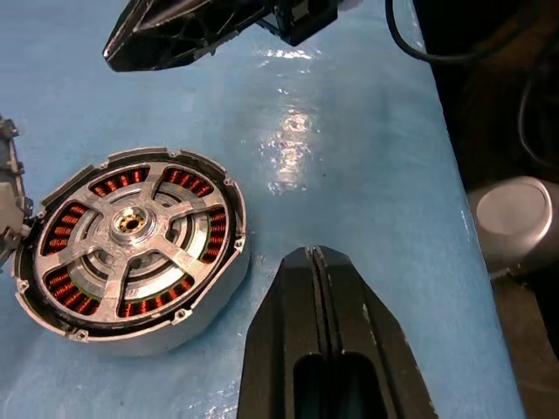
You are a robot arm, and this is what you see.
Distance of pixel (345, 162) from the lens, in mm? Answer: It's 208 mm away.
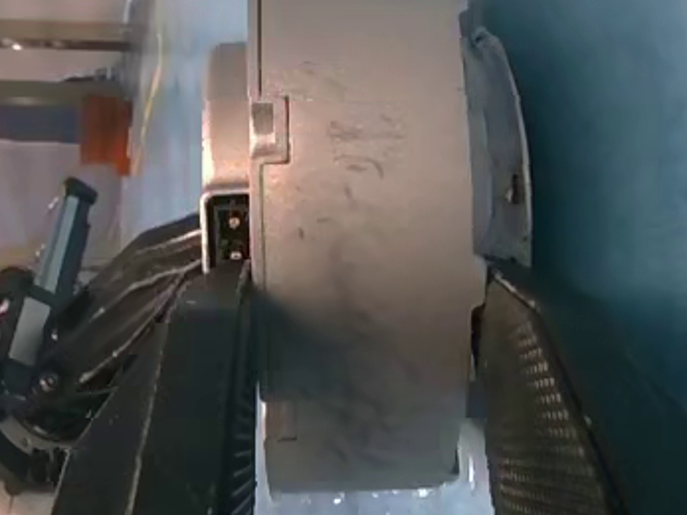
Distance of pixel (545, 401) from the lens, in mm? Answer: It's 75 mm away.
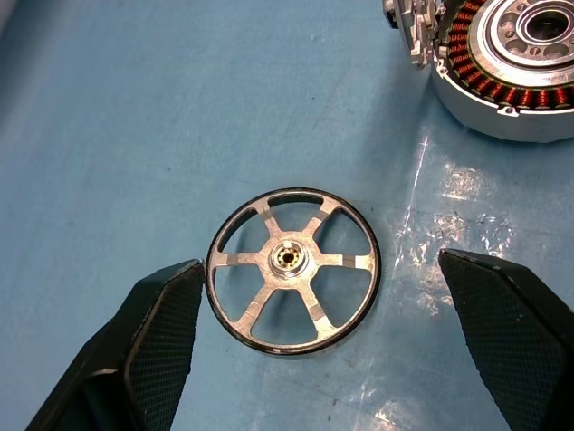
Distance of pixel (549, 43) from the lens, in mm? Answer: It's 148 mm away.
